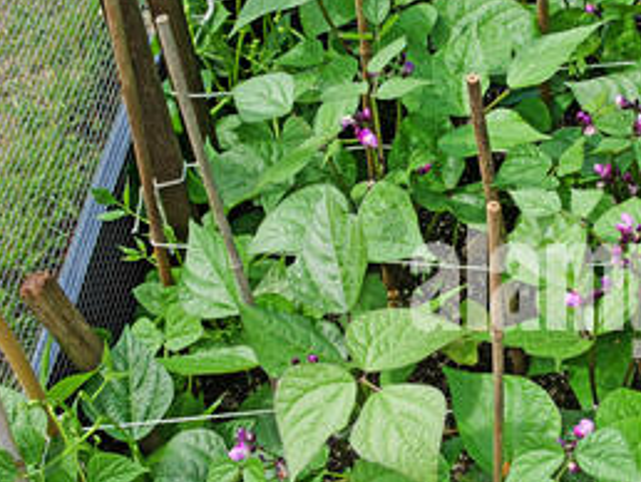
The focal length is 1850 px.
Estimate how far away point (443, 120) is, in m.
2.092
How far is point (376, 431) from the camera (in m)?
1.626
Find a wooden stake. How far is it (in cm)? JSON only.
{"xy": [202, 152], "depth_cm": 173.2}
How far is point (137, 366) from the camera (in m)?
1.862
